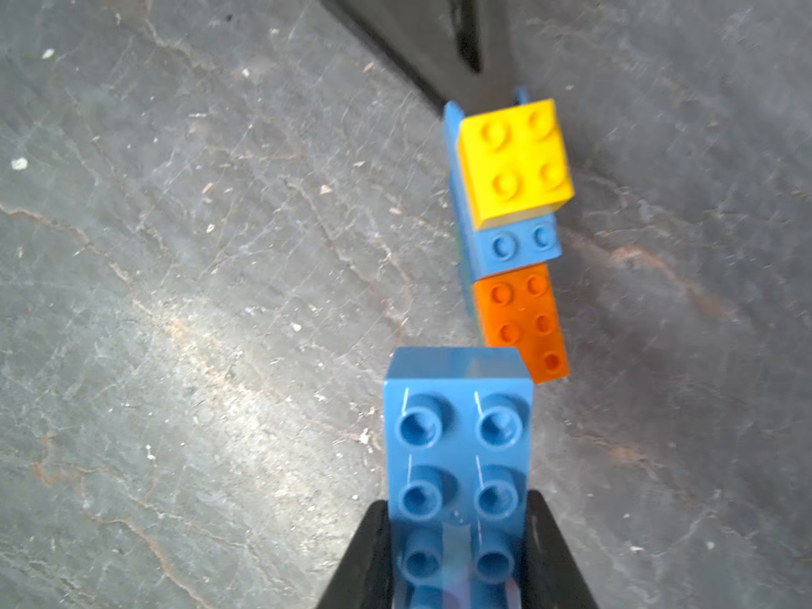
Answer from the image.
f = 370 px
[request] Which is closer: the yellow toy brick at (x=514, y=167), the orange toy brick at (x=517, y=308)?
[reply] the yellow toy brick
